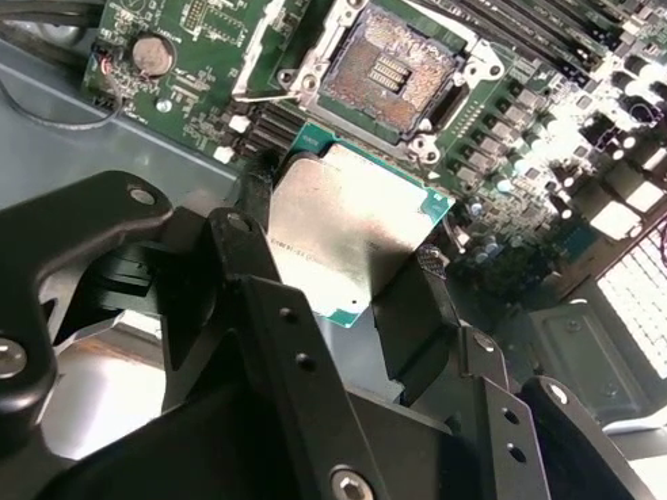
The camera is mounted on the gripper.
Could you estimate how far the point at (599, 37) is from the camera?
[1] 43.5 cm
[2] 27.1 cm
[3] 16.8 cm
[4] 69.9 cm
2

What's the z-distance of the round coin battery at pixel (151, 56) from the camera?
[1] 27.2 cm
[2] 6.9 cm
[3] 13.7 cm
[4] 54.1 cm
1

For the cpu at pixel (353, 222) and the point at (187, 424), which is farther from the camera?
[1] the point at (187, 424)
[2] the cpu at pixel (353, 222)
2

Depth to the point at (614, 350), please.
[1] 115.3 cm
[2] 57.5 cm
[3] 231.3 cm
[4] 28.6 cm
4

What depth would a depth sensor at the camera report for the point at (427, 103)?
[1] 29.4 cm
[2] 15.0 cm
1

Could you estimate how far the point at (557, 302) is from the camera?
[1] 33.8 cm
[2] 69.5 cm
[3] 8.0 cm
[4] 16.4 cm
1

